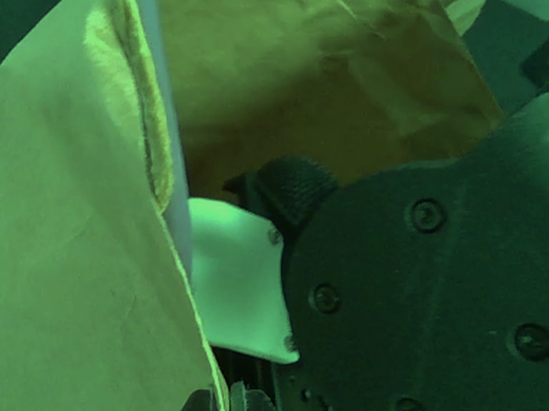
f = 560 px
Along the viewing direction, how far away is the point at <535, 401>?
Approximately 0.094 meters.
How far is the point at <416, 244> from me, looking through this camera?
Approximately 0.102 meters.
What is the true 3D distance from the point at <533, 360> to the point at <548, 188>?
That's roughly 0.028 meters.
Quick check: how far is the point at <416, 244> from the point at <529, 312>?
I'd say 0.021 meters.
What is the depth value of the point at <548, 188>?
Estimated at 0.090 meters.
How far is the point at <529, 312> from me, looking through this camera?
0.093 meters or so.
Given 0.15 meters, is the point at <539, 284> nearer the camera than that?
yes
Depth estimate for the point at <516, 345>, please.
About 0.095 meters.
